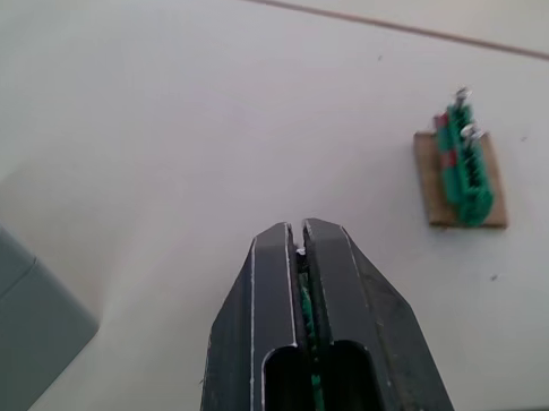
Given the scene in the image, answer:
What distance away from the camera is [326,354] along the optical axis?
0.064 meters

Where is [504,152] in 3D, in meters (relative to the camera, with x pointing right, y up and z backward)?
(0.091, 0.021, -0.174)

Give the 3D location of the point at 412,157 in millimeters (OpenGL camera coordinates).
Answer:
(56, 19, -180)

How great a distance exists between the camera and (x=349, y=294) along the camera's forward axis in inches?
2.75

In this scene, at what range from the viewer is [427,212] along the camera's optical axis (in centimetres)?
16.3

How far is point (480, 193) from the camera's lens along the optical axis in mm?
139

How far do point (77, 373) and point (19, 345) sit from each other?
0.084 feet

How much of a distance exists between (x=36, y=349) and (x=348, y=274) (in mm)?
101

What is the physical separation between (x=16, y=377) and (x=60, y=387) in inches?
0.67

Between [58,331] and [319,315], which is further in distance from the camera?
[58,331]

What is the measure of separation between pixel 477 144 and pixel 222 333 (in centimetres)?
12.1

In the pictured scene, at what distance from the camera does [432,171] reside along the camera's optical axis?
16.4cm

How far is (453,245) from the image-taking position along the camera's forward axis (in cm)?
15.3

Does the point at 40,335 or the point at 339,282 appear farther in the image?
the point at 40,335

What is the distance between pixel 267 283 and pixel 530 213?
0.124 meters

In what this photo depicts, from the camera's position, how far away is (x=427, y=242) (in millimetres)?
155

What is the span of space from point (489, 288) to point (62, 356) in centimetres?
13.7

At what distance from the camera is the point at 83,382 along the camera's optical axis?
0.453 ft

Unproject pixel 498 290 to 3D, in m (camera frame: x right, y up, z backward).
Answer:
(0.071, -0.027, -0.140)

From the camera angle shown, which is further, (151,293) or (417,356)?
(151,293)

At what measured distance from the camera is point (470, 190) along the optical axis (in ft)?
0.463
